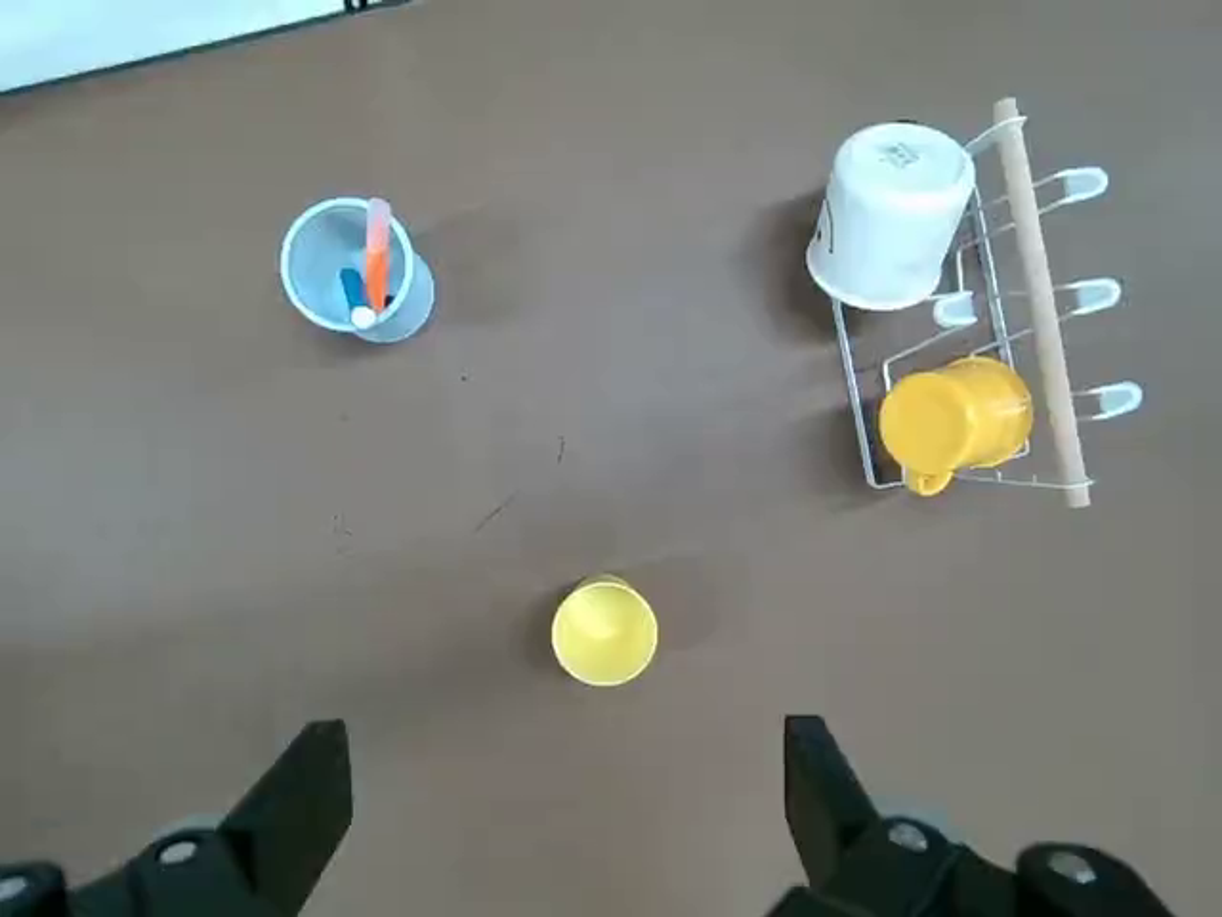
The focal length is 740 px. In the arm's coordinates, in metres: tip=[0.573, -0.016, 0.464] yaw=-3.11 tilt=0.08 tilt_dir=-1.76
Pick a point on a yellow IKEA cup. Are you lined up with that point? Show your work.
Yellow IKEA cup: at (961, 415)
Spot straight below the gripper: (595, 508)
Error right in the picture ≈ 0.223 m
Error up in the picture ≈ 0.071 m
Picture right, in the arm's axes = (cos(yaw), sin(yaw)) = (cos(-3.11), sin(-3.11)) = (-1.000, -0.032)
Picture up, in the arm's axes = (-sin(yaw), cos(yaw)) = (0.032, -1.000)
Move = error right × picture right + error up × picture up = 0.223 × (-1.000, -0.032) + 0.071 × (0.032, -1.000) = (-0.221, -0.078) m
Target = tip + move = (0.573, -0.016) + (-0.221, -0.078) = (0.352, -0.094) m
Length of the move = √((-0.221)² + (-0.078)²) = 0.234 m
Lined up (within 0.02 m)? 0.234 ≥ 0.02, so no
